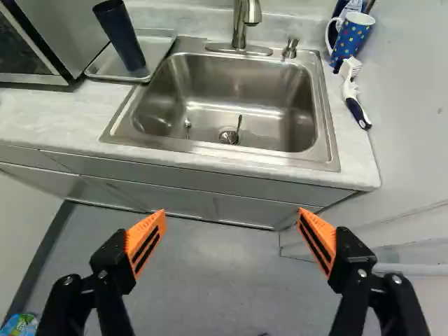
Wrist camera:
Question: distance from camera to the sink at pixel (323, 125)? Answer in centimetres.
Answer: 47.8

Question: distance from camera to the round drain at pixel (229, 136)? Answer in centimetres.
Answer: 72.5

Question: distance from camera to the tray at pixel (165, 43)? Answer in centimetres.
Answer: 65.5

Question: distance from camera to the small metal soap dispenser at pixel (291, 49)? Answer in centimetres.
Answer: 60.1

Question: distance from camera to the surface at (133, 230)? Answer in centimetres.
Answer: 14.0

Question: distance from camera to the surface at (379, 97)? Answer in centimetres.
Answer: 43.1

